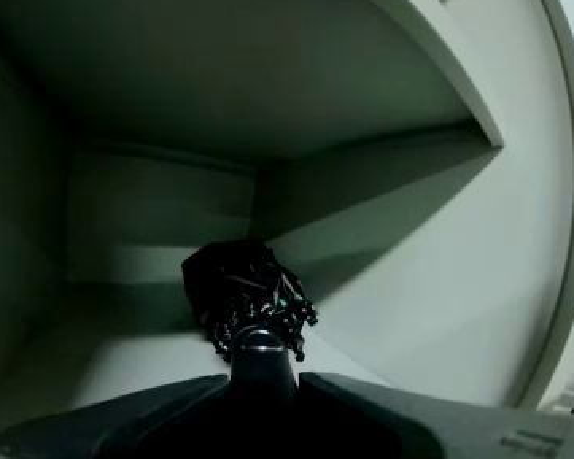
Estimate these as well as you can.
> In terms of distance from the camera, does the surface at [398, 269] exceed the surface at [307, 248]?
No.
> The surface at [434, 304] or the surface at [288, 253]: which one is nearer the camera?
The surface at [434, 304].
> If I'm looking through this camera, how far away is the surface at [315, 210] in millimetres?
266 mm.
> Which is closest to the camera between the surface at [353, 197] and the surface at [298, 218]?
The surface at [353, 197].
